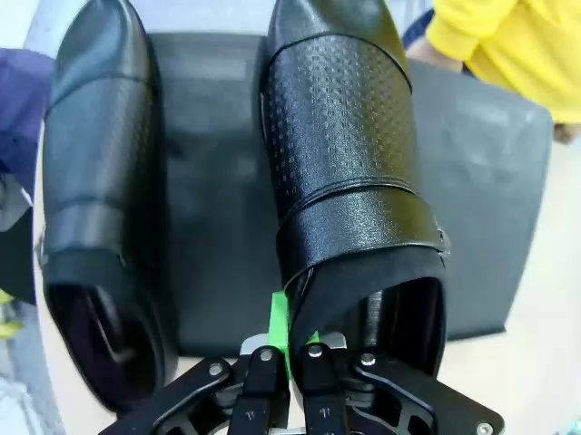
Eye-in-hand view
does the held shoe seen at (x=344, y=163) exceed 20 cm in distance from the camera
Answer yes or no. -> no
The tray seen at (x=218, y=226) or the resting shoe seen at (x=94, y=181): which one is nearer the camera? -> the resting shoe
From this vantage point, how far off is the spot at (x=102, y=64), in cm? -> 15.8 cm
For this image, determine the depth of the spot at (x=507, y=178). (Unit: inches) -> 10.4 in
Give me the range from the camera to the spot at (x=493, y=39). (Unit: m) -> 0.351 m
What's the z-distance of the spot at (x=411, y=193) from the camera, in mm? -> 117 mm
